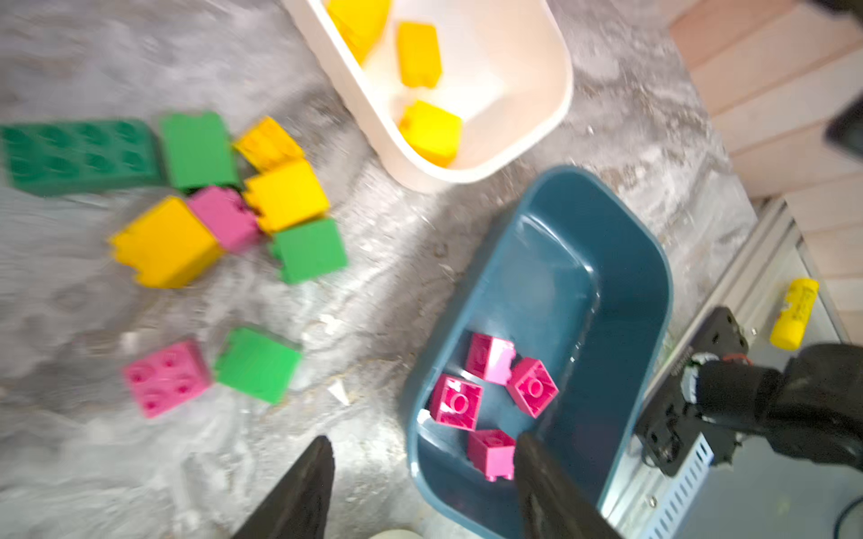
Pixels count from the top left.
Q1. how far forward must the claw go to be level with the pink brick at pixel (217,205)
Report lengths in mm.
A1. 120 mm.

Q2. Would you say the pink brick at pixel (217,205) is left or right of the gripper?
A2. Left.

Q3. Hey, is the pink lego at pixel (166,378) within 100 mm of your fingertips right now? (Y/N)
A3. N.

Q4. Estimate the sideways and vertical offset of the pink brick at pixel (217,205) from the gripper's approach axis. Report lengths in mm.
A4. Left: 120 mm; up: 43 mm.

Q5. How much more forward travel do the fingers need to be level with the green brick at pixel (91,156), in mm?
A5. 124 mm.

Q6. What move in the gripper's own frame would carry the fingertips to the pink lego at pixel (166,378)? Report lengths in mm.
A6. Left: 148 mm; down: 40 mm; forward: 74 mm.

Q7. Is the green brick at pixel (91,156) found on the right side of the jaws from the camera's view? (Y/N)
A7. N.

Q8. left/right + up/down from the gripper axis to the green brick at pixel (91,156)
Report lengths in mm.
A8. Left: 186 mm; up: 69 mm.

